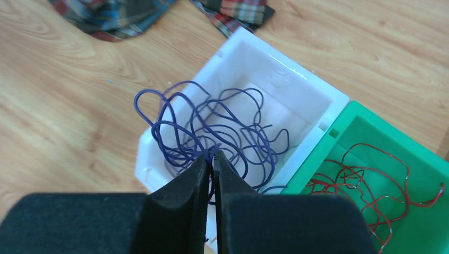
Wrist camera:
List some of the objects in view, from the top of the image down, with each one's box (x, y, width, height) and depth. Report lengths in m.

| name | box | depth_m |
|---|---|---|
| plaid cloth | [49, 0, 225, 41] | 0.301 |
| white plastic bin | [135, 28, 214, 223] | 0.237 |
| green plastic bin | [282, 101, 167, 153] | 0.181 |
| red string | [307, 143, 138, 110] | 0.243 |

